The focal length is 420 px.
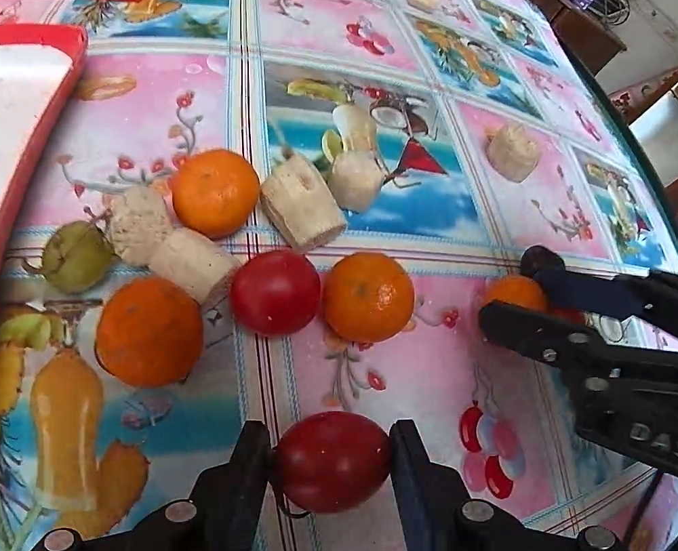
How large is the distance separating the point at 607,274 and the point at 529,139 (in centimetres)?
12.0

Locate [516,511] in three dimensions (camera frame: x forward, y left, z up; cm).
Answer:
(15.8, -8.4, -10.7)

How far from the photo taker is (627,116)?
1.146 metres

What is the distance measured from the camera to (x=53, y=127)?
0.167 m

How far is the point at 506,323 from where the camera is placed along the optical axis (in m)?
0.157

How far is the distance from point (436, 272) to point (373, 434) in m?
0.116

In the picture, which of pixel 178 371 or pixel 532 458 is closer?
pixel 178 371

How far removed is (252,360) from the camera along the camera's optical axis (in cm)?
15.3

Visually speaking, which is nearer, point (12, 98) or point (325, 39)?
point (12, 98)

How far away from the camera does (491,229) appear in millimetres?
240

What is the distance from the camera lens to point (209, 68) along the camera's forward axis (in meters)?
0.219

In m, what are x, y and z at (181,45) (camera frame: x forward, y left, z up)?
(0.223, 0.097, 0.149)

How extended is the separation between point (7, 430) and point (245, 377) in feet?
0.311

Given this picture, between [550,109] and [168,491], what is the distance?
1.492 ft

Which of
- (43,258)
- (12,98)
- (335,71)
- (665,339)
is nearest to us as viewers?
(43,258)

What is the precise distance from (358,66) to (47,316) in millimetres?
246

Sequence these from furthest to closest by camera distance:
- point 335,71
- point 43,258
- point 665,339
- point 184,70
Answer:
point 665,339, point 335,71, point 184,70, point 43,258

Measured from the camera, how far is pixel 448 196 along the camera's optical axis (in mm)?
238

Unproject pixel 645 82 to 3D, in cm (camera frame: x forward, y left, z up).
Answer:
(109.6, -110.8, 74.3)

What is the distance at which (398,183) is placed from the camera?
0.226 meters

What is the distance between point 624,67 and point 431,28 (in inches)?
61.13

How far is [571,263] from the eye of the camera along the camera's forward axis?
0.261 meters
